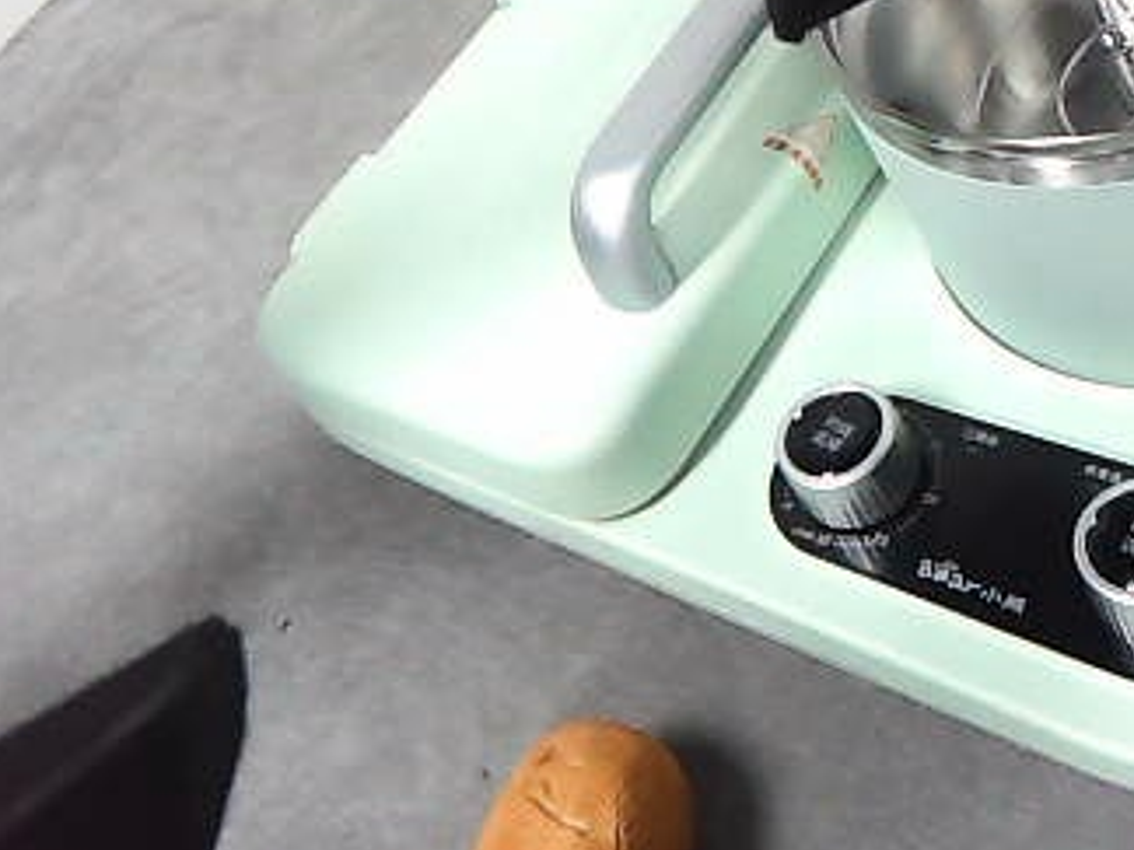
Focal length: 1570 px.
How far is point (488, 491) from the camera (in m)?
0.457
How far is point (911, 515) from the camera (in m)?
0.395
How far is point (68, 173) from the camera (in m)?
0.784
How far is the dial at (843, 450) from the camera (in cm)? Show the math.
True size ~ 3.8 cm
Endpoints: (798, 405), (901, 509)
Size in pixels = sqrt((901 - 798)**2 + (509 - 405)**2) = 146 px
Distance from the camera = focal length * true size / size in pixels = 1570 * 3.8 / 146 = 40.9 cm
